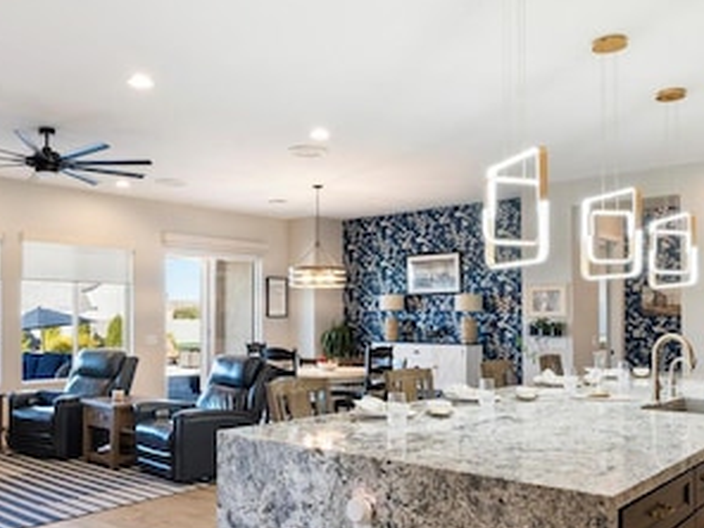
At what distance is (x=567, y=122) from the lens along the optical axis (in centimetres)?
580

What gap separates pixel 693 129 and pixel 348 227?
610cm

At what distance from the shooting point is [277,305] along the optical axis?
10894 millimetres

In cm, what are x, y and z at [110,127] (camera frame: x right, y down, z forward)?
(-201, -112, 579)

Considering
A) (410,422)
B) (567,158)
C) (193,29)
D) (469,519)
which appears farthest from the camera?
(567,158)

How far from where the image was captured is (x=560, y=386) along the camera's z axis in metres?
4.58

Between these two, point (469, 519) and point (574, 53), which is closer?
point (469, 519)

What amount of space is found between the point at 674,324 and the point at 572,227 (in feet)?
5.30

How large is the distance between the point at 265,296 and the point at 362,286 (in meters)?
1.57

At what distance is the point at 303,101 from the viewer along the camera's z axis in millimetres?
5147

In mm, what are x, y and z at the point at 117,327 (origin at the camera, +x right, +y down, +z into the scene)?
(-3015, 825, 8785)

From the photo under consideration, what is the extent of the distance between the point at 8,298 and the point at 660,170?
23.6 ft

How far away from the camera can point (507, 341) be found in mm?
9533

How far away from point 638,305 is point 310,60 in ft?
18.8

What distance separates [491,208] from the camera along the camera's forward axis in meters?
3.27

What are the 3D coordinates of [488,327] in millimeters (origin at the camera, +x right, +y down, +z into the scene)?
(1893, 902, 9739)

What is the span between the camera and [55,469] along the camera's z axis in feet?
19.9

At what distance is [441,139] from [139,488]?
12.9ft

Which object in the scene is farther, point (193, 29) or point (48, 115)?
point (48, 115)

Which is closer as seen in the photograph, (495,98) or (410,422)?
(410,422)

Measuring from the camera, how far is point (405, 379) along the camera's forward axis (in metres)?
4.24

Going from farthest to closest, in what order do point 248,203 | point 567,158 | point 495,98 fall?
point 248,203 > point 567,158 > point 495,98

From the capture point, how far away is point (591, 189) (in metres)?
8.01
